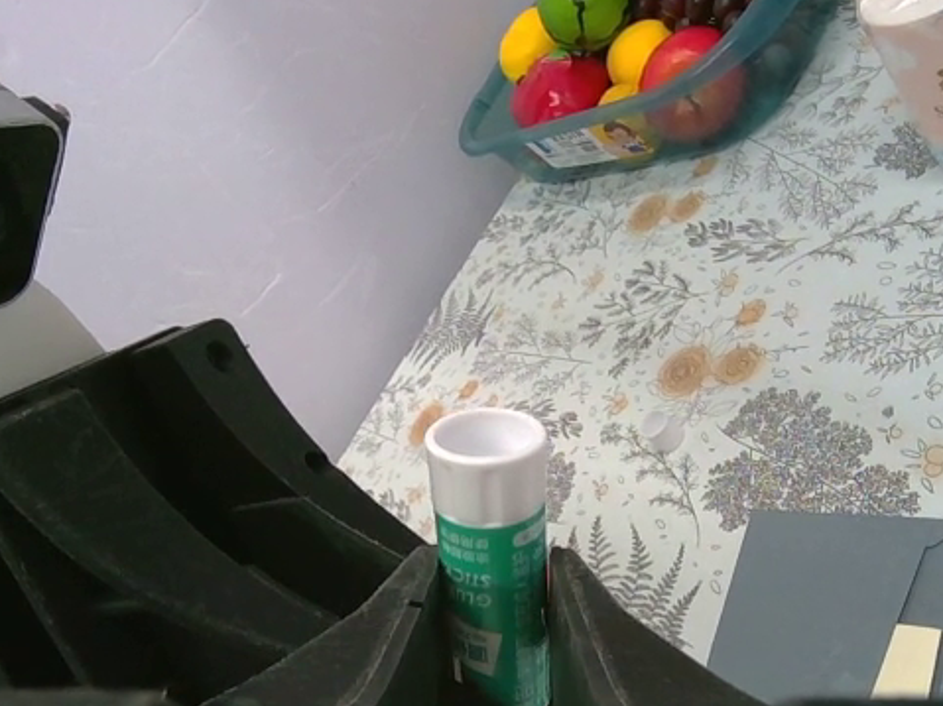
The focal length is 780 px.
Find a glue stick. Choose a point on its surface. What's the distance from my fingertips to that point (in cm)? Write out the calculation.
Where the fingertips would meet: pixel (495, 566), depth ≈ 14.9 cm
Glue stick: pixel (487, 453), depth ≈ 12.4 cm
Ahead = object depth − fingertip depth = 12.4 − 14.9 = -2.5 cm
Right of the fingertips ≈ -0.1 cm
Down from the fingertips ≈ -2.1 cm
Distance = √(ahead² + right² + down²) = √((-2.5)² + (-0.1)² + (-2.1)²) = 3.3 cm
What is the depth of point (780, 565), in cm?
39.0
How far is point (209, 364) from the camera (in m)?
0.168
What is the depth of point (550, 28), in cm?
66.0
